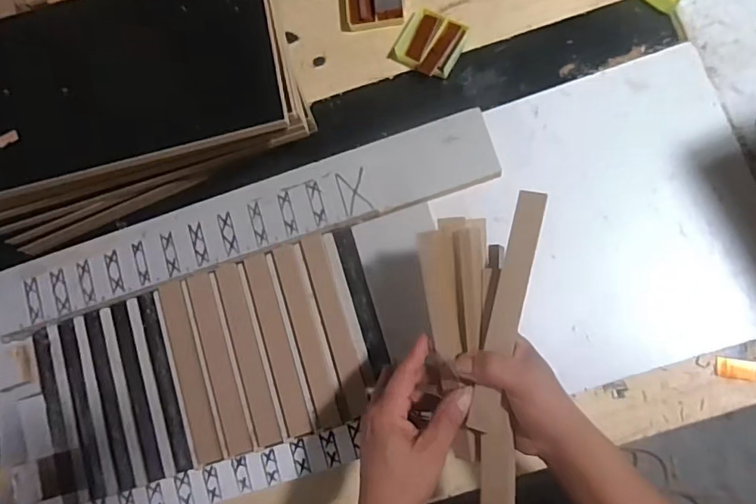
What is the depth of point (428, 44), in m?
0.55
